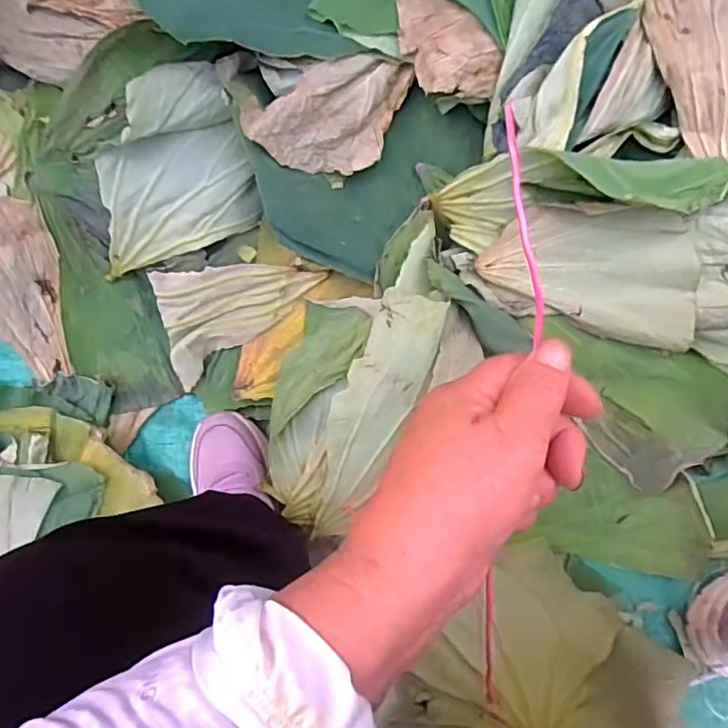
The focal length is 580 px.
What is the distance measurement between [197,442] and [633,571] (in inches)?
19.45

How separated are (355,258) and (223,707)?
496 millimetres

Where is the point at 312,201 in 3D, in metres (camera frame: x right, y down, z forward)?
(-0.055, -0.173, 0.622)

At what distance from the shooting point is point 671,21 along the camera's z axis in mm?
564

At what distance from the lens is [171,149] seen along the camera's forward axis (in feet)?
1.990

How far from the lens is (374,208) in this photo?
631mm

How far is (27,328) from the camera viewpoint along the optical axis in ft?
2.358

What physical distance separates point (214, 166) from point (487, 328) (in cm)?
33.4

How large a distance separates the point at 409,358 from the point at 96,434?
37.3cm

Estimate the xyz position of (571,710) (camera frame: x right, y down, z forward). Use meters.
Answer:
(0.107, 0.179, 0.302)

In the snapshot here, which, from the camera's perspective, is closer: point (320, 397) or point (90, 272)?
point (320, 397)

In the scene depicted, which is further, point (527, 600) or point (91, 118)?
point (91, 118)

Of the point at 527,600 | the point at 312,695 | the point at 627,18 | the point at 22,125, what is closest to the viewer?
the point at 312,695

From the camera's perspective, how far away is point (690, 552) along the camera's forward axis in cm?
60.7

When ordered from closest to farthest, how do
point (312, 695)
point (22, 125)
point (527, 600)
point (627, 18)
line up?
1. point (312, 695)
2. point (527, 600)
3. point (627, 18)
4. point (22, 125)

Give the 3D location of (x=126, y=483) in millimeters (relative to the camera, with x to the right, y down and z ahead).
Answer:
(-266, 134, 655)

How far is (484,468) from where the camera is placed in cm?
19.9

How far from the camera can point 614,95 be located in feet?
1.883

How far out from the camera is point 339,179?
0.639 m

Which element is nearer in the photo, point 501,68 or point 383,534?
point 383,534

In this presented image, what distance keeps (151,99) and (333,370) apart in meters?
0.320

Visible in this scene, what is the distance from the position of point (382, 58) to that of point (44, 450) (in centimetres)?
56.1

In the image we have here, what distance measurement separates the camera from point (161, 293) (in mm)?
640
